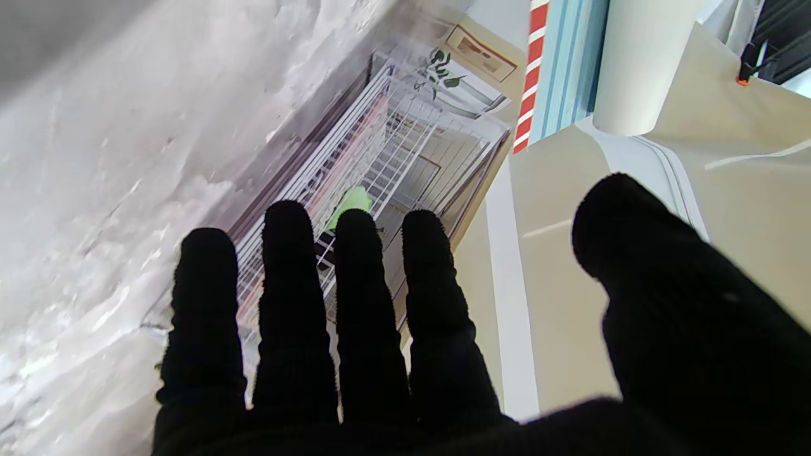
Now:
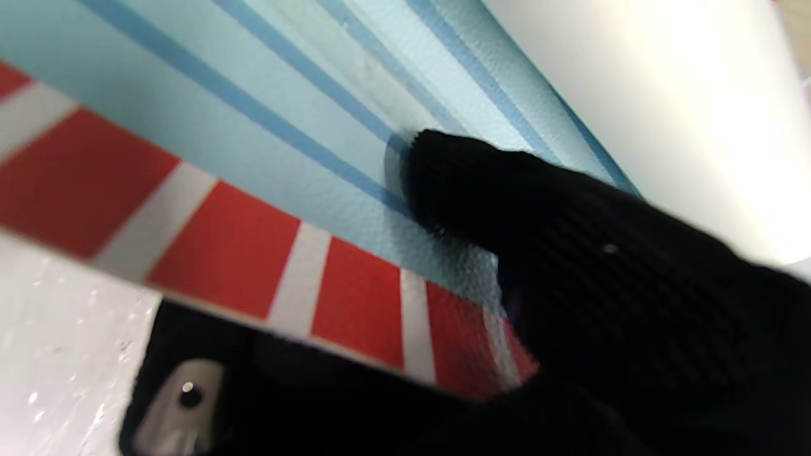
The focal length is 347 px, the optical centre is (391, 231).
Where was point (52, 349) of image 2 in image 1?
[132, 108]
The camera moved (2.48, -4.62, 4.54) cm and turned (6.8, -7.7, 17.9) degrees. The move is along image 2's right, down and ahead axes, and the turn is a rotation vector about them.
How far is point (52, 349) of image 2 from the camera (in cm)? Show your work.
Same point in image 1: (132, 108)
Lens distortion: small
Corrected for the turn = (132, 108) rotated by (-6.8, 7.7, -17.9) degrees = (186, 229)
Parallax in x = 186 - 52 = 134 px
Pixels from centre = 186 - 391 = -205 px
Depth = (focal length * move right - pixels from centre * move ahead) / parallax = (347 * 2.48 - (-205) * 4.54) / 134 = (860.56 - (-930.7)) / 134 = 1791.26 / 134 = 13.4 cm
